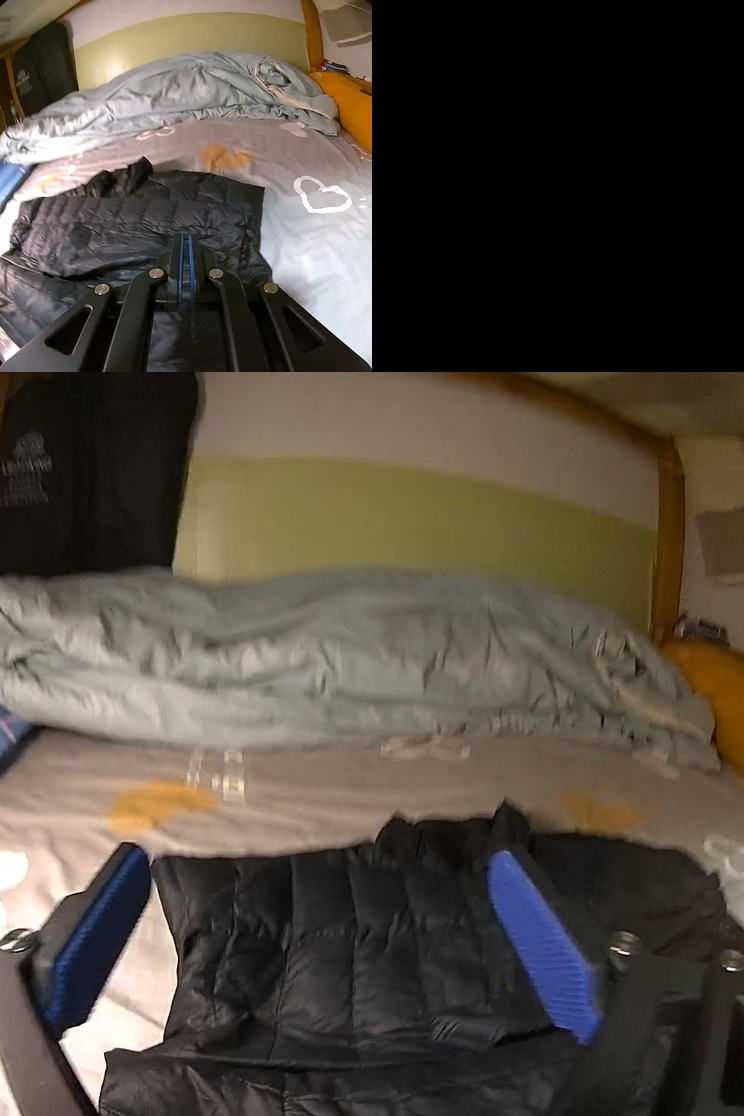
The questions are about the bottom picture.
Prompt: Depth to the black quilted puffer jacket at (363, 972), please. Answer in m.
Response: 0.275m

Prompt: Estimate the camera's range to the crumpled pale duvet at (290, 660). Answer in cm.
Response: 69.9cm

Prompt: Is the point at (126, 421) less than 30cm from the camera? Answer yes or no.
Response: No

